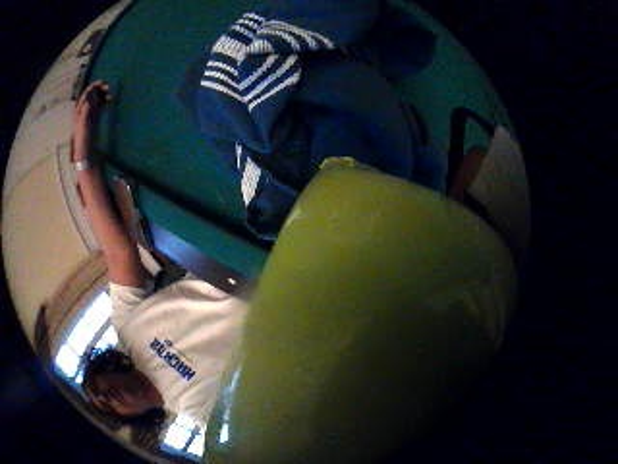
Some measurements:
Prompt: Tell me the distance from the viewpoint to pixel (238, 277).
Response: 8 in

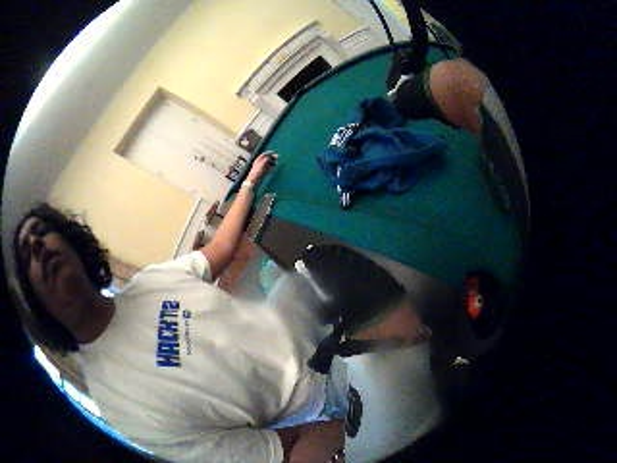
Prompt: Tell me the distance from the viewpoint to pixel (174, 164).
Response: 85 in

